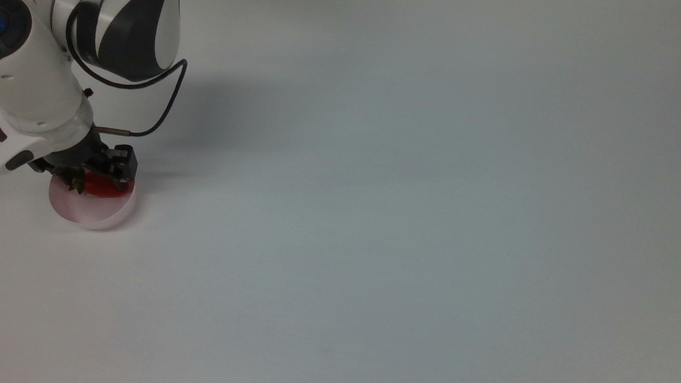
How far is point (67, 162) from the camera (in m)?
0.757
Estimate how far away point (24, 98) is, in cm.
61.5
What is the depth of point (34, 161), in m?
0.816
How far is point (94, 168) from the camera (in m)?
0.812
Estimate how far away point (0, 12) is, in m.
0.575
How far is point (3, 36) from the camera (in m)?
0.570
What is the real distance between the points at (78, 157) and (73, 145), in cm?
2.2
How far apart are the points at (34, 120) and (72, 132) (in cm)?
5.0
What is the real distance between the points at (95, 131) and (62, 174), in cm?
13.3
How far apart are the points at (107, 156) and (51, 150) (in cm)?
10.6
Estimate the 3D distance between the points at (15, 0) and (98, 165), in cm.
27.5
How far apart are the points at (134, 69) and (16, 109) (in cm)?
12.4
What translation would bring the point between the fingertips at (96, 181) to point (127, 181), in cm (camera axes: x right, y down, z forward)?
4.7, 0.0, -0.6
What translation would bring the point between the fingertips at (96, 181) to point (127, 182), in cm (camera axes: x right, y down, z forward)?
4.7, 0.1, -0.6
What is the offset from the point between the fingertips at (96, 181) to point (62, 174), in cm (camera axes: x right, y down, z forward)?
-3.2, -0.8, -3.8
